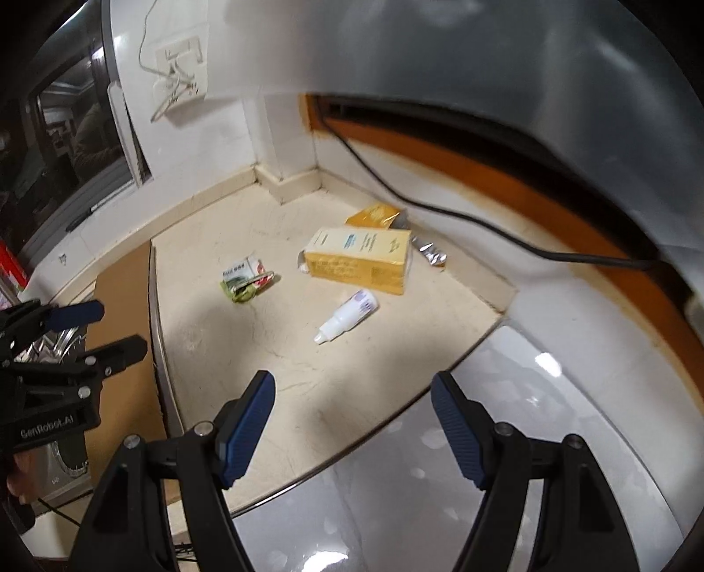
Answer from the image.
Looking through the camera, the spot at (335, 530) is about 16 cm away.
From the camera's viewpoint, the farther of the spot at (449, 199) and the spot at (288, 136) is the spot at (288, 136).
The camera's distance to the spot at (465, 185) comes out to 23 cm.
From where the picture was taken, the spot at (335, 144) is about 37 cm away.
